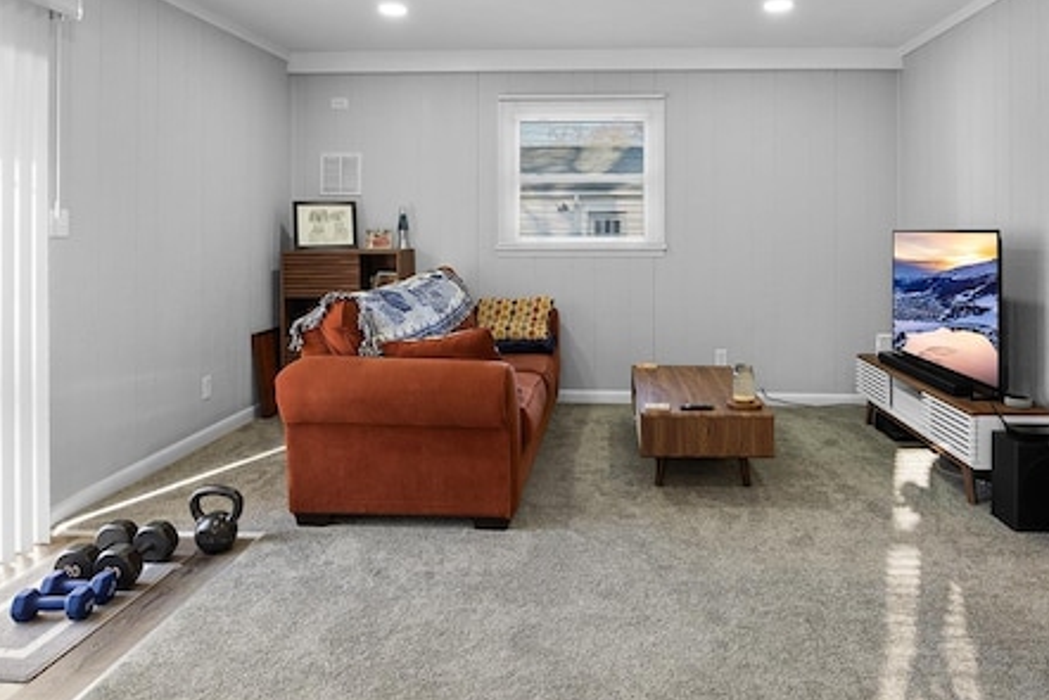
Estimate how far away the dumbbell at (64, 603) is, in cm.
240.0
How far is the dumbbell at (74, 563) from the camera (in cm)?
256.8
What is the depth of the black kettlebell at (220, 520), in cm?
290.9
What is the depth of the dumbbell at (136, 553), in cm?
274.8
